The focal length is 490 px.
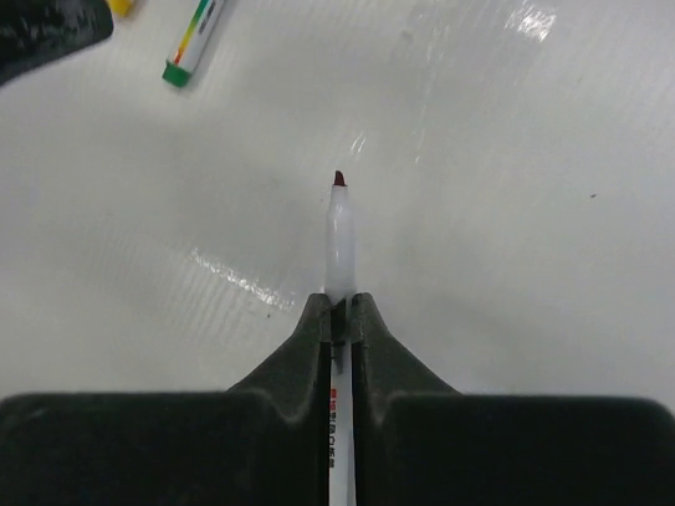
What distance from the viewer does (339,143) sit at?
19.0cm

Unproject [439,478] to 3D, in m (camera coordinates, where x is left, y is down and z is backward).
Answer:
(-0.007, 0.014, -0.031)

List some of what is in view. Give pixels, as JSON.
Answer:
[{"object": "uncapped pen", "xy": [338, 228]}]

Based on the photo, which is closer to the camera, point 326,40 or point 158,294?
point 326,40

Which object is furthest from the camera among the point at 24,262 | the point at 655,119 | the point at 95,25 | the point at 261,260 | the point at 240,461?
the point at 24,262

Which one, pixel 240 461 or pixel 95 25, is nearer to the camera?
pixel 240 461

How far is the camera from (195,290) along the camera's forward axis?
21.2 cm

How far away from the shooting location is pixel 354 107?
187mm

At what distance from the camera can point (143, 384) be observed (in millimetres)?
224

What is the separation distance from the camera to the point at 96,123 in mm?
212

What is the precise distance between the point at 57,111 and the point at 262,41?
0.326 feet

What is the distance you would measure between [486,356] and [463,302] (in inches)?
0.90

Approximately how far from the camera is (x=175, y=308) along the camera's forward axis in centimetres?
21.5

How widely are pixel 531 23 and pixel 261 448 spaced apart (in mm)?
179

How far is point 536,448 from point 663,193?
0.564 feet

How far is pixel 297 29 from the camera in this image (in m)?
0.188

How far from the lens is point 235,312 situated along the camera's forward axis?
209mm

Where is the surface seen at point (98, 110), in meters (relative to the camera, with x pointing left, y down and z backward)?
(0.103, -0.062, -0.211)
